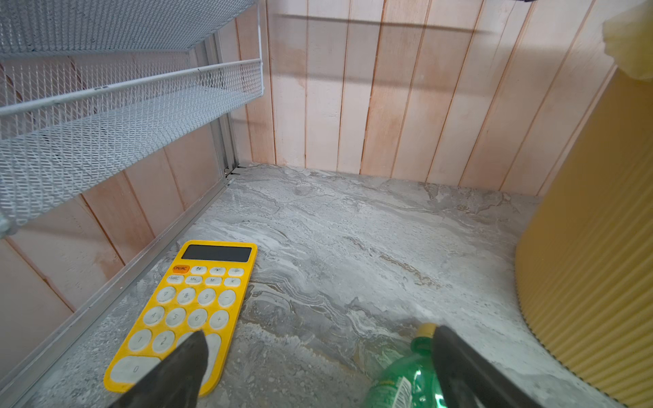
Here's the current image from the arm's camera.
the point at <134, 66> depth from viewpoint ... 10.8 in
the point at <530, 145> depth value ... 16.2 in
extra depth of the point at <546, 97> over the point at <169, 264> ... 4.2 in
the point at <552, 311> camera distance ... 7.9 in
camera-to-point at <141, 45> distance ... 10.8 in
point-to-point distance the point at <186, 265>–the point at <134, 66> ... 9.1 in
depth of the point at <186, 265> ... 9.6 in
